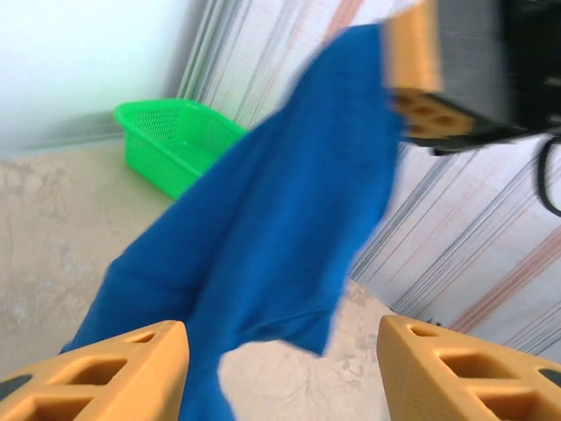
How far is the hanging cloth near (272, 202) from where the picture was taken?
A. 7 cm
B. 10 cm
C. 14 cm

C. 14 cm

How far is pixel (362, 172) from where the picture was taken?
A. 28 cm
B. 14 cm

B. 14 cm

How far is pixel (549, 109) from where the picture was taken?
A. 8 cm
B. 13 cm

B. 13 cm

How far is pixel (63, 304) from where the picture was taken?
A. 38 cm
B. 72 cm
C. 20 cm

A. 38 cm

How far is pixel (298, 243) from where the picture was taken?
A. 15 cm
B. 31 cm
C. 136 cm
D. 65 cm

A. 15 cm

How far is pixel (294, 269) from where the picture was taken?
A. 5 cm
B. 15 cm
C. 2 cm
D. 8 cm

B. 15 cm

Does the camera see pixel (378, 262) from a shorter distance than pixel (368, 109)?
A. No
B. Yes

A. No

